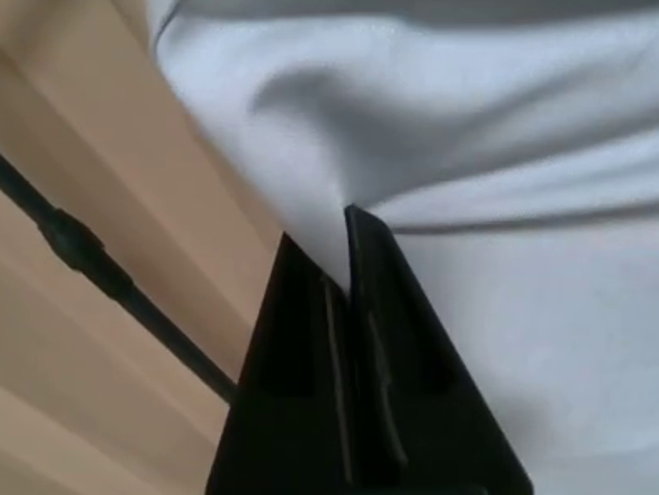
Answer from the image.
Would you say pixel (24, 67) sits under 40cm away from the camera? no
Pixel (88, 414) or pixel (17, 309), farther from camera? Looks like pixel (88, 414).
Taking pixel (20, 195) as the reference, how far behind it is pixel (88, 123) in depth? Measure in cm. About 22cm further away.
